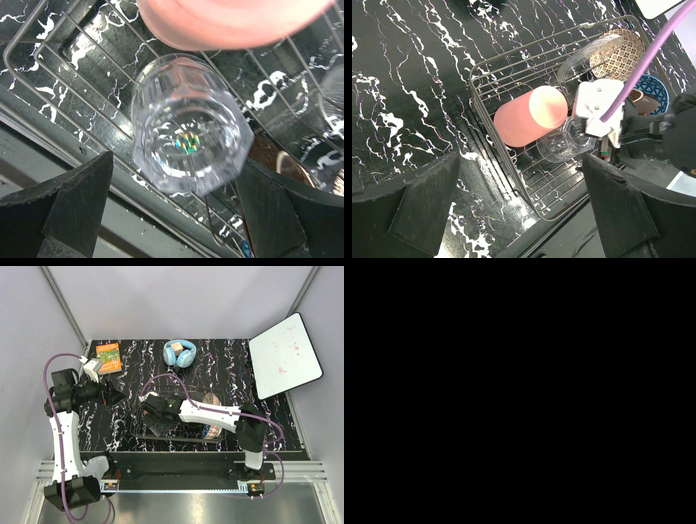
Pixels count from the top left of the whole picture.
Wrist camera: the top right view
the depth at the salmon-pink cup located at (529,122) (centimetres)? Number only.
28.4
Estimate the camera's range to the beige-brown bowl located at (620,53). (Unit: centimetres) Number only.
45.3
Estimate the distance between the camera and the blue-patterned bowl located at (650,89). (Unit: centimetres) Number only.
43.3
